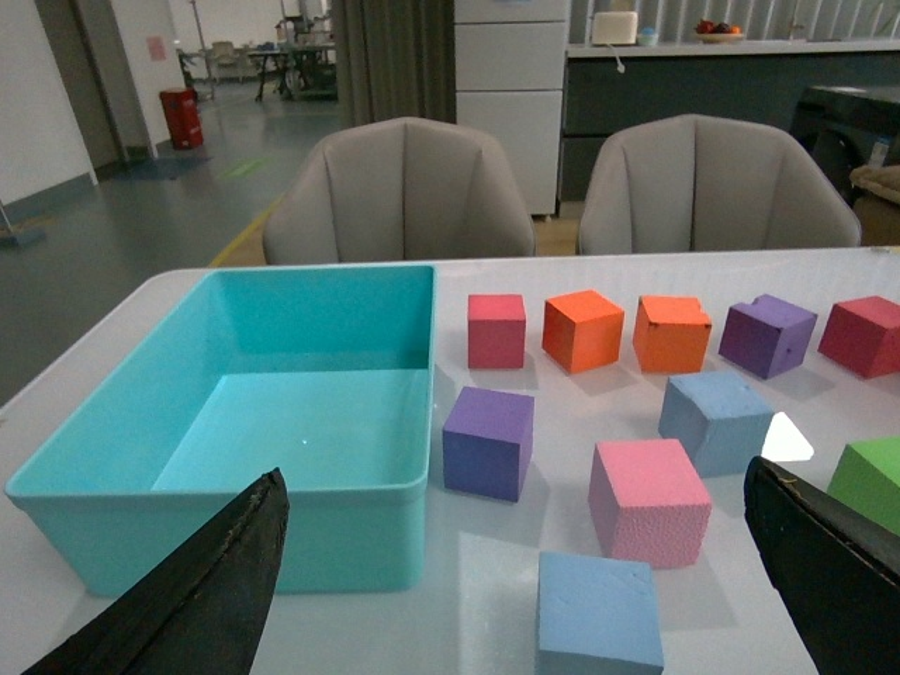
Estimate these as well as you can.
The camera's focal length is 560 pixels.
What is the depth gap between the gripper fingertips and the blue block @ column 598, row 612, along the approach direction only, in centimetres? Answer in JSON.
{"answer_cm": 10.0}
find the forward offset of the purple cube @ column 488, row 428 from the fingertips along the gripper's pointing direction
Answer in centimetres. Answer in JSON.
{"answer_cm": 24.8}
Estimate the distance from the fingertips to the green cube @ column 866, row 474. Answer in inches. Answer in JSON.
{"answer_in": 15.2}
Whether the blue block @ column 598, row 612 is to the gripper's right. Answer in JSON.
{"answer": true}
